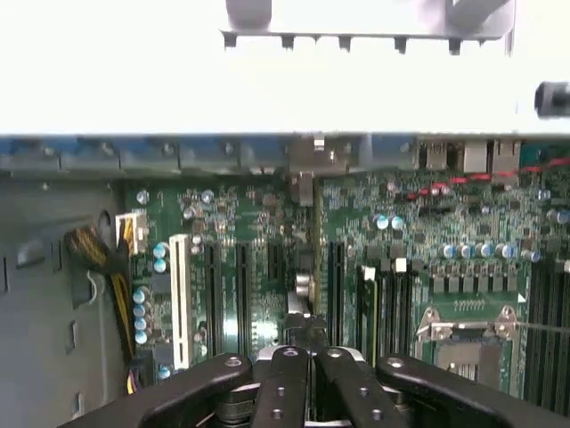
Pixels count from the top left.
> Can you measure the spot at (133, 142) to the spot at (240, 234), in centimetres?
About 13.0cm.
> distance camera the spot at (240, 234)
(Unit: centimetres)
Its depth is about 23.1cm.
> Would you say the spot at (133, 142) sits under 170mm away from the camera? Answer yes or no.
yes
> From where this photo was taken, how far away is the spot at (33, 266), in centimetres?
14.5cm or so.
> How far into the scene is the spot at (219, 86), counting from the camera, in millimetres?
About 77mm from the camera.
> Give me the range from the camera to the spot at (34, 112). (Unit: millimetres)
Roughly 76mm.
